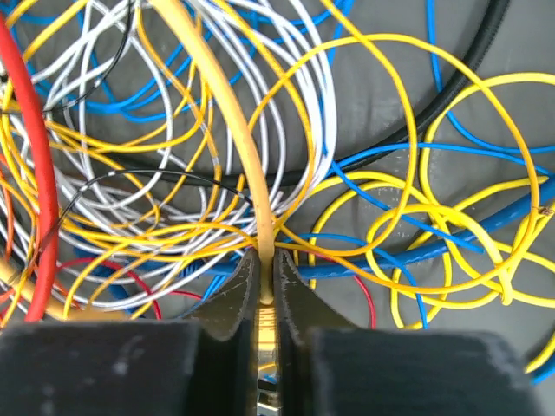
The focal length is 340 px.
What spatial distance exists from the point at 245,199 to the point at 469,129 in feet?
0.306

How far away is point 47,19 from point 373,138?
0.134 meters

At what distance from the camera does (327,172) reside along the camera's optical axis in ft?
0.442

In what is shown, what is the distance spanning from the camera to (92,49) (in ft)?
0.428

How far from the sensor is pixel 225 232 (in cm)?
14.5

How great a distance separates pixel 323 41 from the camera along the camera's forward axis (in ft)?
0.420

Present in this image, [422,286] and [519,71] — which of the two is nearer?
[519,71]

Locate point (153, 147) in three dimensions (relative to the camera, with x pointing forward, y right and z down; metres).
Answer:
(0.137, -0.050, -0.025)

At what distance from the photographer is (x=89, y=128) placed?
0.140 metres

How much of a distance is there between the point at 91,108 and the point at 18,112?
2.6 centimetres

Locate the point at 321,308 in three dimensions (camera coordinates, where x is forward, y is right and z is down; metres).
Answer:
(0.085, 0.011, 0.025)

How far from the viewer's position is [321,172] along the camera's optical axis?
0.131 meters

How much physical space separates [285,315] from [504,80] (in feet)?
0.377

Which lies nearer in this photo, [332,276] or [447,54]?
[447,54]

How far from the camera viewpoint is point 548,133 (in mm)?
131

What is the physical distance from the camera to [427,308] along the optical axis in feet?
0.514

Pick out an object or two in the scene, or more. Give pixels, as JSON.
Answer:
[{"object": "thick tan-yellow cable", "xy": [227, 113]}]
